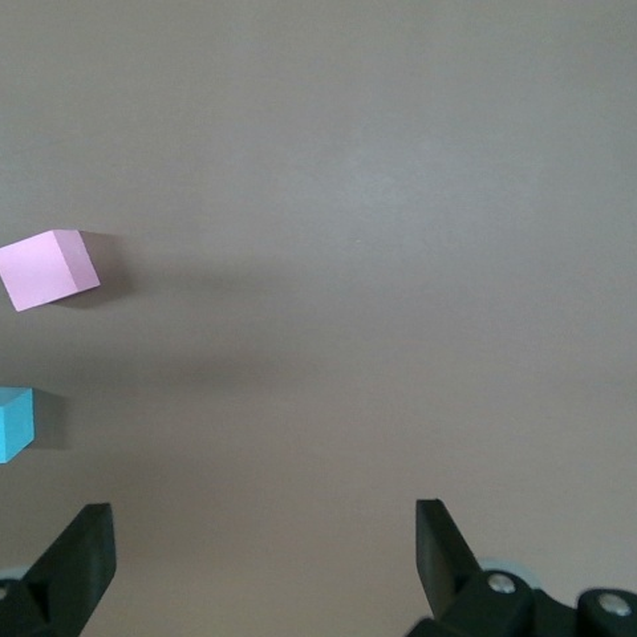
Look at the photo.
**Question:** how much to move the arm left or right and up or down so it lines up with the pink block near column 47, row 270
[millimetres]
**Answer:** 216 millimeters left, 70 millimeters up

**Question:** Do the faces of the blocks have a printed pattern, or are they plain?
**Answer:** Plain, with no pattern

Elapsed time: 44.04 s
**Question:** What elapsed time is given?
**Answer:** 44.04 s

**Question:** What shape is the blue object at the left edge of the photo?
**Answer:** It looks like a cube, partly cut off by the edge of the photo.

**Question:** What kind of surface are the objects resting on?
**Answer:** A plain, smooth greyish-beige surface

